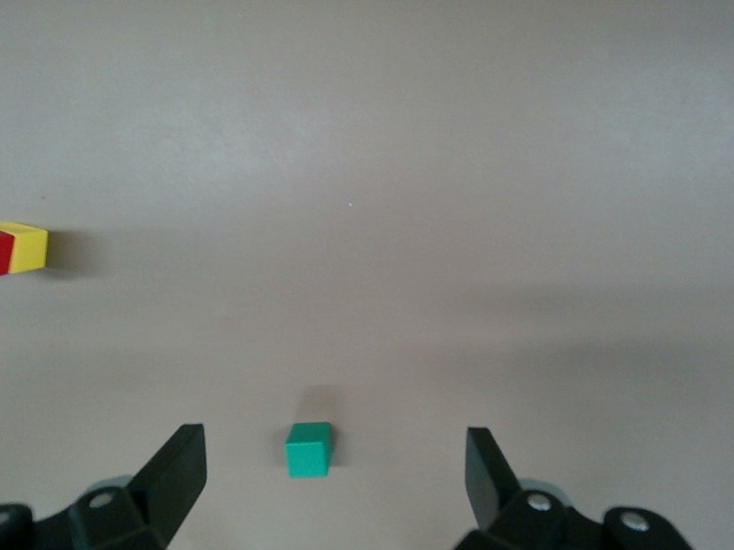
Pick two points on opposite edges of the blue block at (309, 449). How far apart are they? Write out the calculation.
Real span: about 6.7 cm
Endpoints: (309, 423), (309, 477)
Span in pixels = 477 - 423 = 54 px
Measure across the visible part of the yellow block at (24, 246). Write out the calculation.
Real span: about 5.7 cm
Endpoints: (24, 225), (24, 270)
Span in pixels = 270 - 225 = 45 px
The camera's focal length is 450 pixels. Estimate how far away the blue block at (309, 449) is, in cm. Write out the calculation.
Depth = focal length * real span / span in pixels = 450 * 6.7 / 54 = 55.8 cm
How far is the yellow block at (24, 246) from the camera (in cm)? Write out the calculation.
Depth = focal length * real span / span in pixels = 450 * 5.7 / 45 = 57.0 cm
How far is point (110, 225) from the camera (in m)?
0.55
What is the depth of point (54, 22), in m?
0.51
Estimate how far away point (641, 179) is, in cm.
51.3
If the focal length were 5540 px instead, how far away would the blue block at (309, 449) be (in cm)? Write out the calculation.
Depth = focal length * real span / span in pixels = 5540 * 6.7 / 54 = 687.4 cm
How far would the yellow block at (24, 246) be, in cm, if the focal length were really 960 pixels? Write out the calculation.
Depth = focal length * real span / span in pixels = 960 * 5.7 / 45 = 121.6 cm
